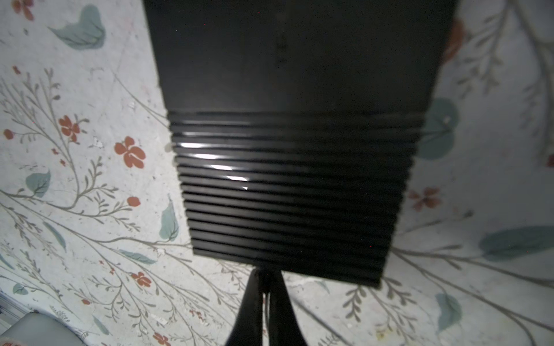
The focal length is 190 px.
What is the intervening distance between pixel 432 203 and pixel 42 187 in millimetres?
216

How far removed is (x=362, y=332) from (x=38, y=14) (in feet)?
0.697

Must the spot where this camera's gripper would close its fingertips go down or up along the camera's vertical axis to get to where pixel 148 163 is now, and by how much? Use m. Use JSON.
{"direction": "up", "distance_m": 0.053}

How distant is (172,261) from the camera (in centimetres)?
12.5

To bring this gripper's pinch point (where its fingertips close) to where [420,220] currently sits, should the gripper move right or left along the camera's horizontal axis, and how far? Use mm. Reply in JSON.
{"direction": "right", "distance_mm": 63}

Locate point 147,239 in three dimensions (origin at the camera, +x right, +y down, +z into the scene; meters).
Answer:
(-0.075, 0.042, 0.122)

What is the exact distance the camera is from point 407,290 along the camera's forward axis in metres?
0.093

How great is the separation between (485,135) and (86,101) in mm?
159

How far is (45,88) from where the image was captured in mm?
95

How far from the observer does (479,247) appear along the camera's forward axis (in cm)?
7.7

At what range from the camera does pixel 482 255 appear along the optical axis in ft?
0.255

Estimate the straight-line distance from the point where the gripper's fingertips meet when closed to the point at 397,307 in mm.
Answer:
69

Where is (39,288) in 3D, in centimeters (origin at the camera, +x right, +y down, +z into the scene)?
(-22.4, 11.1, 19.2)

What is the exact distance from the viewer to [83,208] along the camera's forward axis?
125 mm

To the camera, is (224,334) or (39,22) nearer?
(39,22)

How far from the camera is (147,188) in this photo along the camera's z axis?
0.105 m

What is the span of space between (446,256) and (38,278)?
31.4cm

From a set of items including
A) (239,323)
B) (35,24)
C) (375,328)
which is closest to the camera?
(239,323)

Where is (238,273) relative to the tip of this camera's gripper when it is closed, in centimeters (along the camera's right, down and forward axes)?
(-1.6, 0.7, 2.1)

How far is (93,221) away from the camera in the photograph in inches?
5.03

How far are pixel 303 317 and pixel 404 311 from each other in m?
0.053

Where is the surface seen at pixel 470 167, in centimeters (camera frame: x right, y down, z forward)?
(7.0, 0.0, 6.7)

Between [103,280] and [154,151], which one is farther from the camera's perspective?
[103,280]

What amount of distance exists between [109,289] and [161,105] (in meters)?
0.163

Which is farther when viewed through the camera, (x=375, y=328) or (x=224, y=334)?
(x=224, y=334)

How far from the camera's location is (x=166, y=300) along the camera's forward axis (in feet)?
0.477

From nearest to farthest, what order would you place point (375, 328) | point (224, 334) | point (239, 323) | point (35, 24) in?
point (239, 323) → point (35, 24) → point (375, 328) → point (224, 334)
